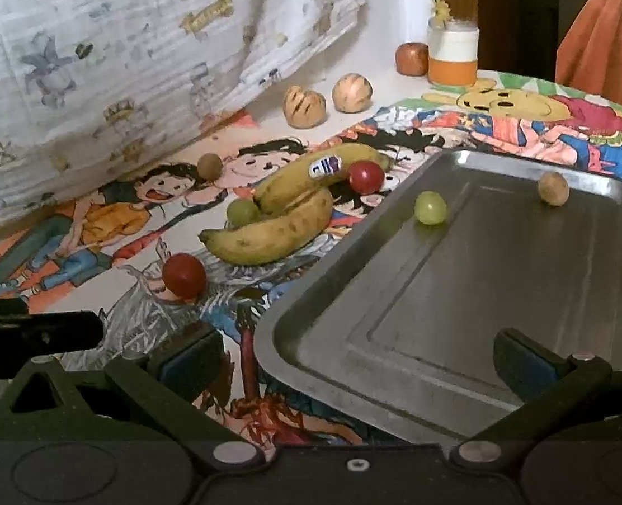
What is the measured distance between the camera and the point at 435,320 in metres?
0.233

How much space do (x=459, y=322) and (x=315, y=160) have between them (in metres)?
0.189

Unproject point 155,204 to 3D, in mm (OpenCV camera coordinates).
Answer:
(-153, -45, 387)

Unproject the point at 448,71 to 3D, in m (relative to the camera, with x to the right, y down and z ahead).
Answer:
(0.206, -0.277, 0.573)

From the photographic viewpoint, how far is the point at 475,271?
0.855 ft

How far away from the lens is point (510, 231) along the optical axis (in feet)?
0.949

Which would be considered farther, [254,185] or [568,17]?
[568,17]

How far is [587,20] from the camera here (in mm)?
591

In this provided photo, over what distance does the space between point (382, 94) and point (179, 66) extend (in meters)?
0.312

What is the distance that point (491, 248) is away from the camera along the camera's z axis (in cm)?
27.8

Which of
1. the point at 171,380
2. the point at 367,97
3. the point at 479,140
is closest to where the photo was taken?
the point at 171,380

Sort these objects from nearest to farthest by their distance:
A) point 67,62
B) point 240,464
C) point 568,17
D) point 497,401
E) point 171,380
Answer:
1. point 240,464
2. point 171,380
3. point 497,401
4. point 67,62
5. point 568,17

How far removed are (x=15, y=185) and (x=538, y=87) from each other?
0.697 meters

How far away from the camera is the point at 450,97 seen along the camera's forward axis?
0.554 meters

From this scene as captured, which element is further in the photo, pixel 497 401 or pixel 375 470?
pixel 497 401

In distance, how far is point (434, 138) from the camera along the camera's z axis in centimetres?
43.9

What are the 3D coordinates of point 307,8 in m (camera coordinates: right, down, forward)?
(-0.011, -0.314, 0.476)

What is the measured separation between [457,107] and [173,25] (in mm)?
373

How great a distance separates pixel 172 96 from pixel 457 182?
0.997 feet

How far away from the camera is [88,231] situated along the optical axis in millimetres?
356

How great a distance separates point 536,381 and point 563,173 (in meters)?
0.312

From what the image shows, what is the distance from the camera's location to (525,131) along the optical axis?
1.286ft

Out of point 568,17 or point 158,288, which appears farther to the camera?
point 568,17
